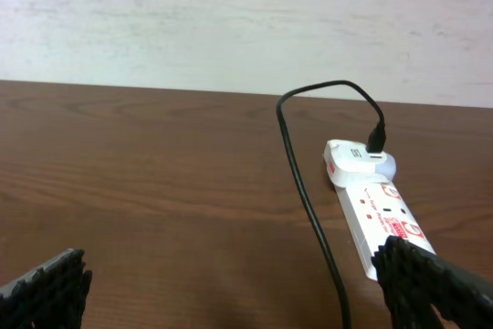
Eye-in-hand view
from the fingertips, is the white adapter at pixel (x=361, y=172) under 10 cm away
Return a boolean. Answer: false
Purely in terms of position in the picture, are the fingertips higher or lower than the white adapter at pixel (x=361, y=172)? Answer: lower
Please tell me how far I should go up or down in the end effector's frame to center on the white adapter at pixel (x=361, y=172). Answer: down by 7.1 cm
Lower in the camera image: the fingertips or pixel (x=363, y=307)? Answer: pixel (x=363, y=307)
